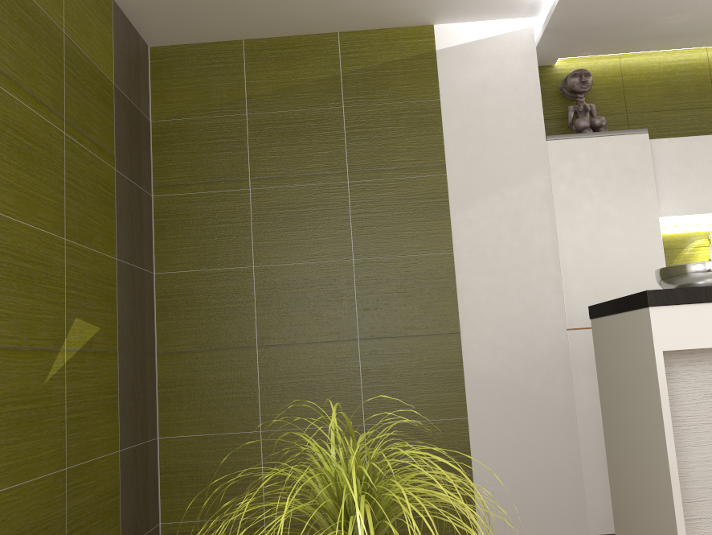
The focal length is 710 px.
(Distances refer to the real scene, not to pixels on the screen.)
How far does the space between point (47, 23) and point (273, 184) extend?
1411 mm

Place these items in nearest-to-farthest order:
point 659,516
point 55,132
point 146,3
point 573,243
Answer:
1. point 659,516
2. point 55,132
3. point 146,3
4. point 573,243

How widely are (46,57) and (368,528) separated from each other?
7.17ft

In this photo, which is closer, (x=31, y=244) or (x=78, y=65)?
(x=31, y=244)

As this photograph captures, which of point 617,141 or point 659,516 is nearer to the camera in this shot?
point 659,516

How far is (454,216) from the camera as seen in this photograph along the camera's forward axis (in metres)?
3.71

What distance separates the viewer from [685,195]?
3814mm

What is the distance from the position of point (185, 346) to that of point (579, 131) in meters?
2.44

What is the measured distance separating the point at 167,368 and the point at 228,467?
585mm

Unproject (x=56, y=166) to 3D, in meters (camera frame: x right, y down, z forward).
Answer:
(-1.11, -0.37, 2.65)

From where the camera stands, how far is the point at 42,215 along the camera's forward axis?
2511 mm

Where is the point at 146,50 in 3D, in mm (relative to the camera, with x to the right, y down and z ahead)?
(-1136, -1177, 3851)

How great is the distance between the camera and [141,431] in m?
3.37

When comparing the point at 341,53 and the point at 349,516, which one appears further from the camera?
the point at 341,53

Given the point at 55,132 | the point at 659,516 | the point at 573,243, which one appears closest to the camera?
the point at 659,516

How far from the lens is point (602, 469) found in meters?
3.52

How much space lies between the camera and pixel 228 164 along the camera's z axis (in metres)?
3.79

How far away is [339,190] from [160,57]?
124 cm

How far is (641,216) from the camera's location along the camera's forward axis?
367cm

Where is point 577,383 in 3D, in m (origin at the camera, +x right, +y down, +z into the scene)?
(1.11, 0.58, 3.58)

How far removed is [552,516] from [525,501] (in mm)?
143

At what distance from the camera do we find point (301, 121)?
381cm

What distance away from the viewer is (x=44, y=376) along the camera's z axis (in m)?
2.45
